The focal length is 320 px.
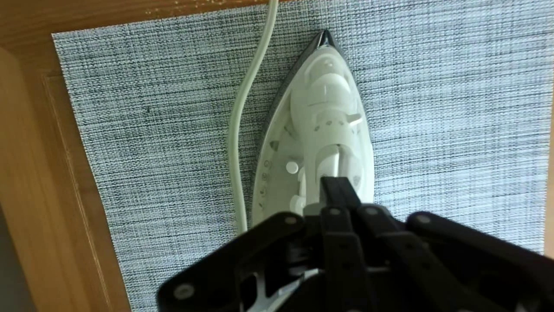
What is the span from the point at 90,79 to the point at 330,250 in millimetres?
292

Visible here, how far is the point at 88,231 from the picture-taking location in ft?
1.09

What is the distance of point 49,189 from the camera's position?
321 mm

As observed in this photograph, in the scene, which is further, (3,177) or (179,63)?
(3,177)

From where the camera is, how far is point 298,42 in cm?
28.6

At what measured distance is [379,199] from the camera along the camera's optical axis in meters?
0.32

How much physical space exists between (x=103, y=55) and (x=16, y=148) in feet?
0.43

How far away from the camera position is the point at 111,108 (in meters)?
0.30

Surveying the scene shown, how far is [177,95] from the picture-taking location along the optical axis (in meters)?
0.30

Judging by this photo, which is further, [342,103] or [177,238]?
[177,238]

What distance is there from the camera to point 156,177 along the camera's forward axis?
12.47 inches

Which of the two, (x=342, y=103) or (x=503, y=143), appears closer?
(x=342, y=103)

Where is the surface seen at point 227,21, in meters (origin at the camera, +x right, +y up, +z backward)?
(-0.045, 0.120, -0.281)

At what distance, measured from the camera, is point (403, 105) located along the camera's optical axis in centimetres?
30.0

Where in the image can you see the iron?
(313, 129)

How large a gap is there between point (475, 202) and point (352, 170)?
0.21 metres

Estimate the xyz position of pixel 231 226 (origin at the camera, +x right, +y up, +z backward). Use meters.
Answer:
(-0.049, -0.071, -0.329)

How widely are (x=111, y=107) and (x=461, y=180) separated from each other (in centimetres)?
34.8
